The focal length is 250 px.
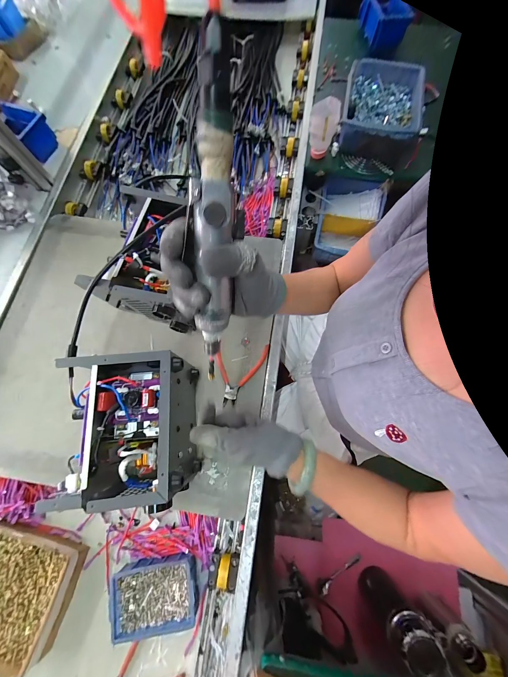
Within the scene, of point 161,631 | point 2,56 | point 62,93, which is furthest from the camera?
point 62,93

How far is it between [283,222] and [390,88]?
465 millimetres

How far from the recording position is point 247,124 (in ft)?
2.514

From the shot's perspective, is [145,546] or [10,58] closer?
[145,546]

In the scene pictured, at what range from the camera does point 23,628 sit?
1.467 feet

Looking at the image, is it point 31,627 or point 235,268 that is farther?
point 31,627

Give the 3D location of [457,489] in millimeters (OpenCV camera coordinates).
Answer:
(172, 127, 212)

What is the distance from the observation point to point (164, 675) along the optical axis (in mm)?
448

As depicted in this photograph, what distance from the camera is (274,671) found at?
38.2 centimetres

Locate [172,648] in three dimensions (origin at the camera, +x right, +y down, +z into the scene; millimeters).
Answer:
(-150, 570, 461)

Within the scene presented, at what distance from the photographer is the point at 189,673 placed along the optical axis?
0.440m

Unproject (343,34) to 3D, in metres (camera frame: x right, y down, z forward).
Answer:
(0.277, -0.943, 0.779)

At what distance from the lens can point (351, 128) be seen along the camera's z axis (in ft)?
2.040

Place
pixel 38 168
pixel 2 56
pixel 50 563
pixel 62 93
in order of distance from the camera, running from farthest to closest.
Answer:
pixel 62 93 → pixel 2 56 → pixel 38 168 → pixel 50 563

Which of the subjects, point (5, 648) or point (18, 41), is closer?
point (5, 648)

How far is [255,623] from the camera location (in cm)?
43.7

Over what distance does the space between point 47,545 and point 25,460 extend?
164mm

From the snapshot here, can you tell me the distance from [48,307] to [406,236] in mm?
694

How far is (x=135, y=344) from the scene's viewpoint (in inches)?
21.79

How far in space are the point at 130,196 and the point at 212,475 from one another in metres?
0.558

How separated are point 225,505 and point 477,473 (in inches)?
15.71

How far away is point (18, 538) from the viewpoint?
0.475 metres

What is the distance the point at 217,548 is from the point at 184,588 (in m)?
0.084
